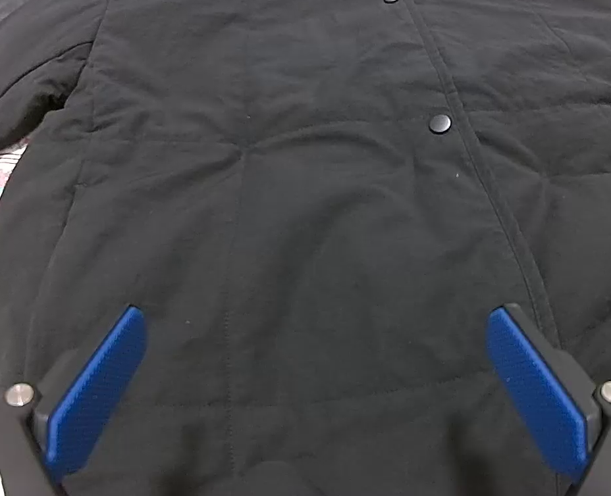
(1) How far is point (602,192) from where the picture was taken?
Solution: About 19.2 centimetres
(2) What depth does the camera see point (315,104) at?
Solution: About 24.2 centimetres
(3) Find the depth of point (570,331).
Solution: About 16.0 centimetres
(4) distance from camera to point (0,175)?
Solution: About 25.7 centimetres
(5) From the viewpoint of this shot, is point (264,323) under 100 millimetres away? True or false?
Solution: False
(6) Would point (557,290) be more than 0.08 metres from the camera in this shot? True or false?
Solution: True
